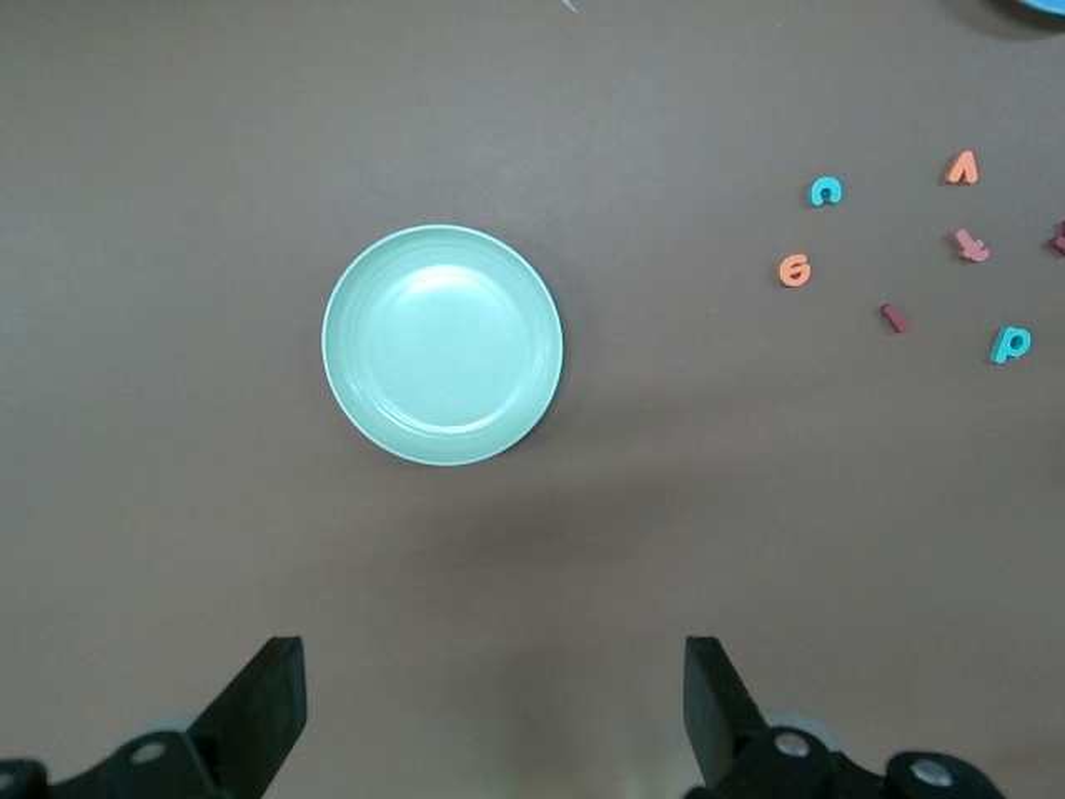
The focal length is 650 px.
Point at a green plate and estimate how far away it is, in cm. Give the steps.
Location: (441, 332)
Edges: (442, 225), (442, 465)
Size in the image = 465 - 225 = 240 px
True size ≈ 19.7 cm
Distance = focal length * true size / size in the image = 650 * 19.7 / 240 = 53.4 cm
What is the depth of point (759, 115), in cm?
51.4
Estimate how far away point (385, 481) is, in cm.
57.5
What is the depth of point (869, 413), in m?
0.561
